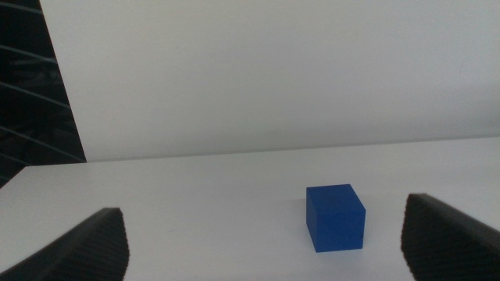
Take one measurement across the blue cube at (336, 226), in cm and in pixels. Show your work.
True size ≈ 6.9 cm
Edges: (333, 185), (338, 249)
Size in the image = √((338 - 333)² + (249 - 185)²) = 64 px
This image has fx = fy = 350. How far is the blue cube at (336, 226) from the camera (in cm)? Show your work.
Depth = focal length · true size / size in the image = 350 · 6.9 / 64 = 37.7 cm
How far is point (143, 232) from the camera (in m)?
0.42
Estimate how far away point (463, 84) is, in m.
0.61
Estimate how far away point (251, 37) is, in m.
0.56
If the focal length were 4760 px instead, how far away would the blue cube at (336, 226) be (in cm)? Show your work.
Depth = focal length · true size / size in the image = 4760 · 6.9 / 64 = 513.2 cm
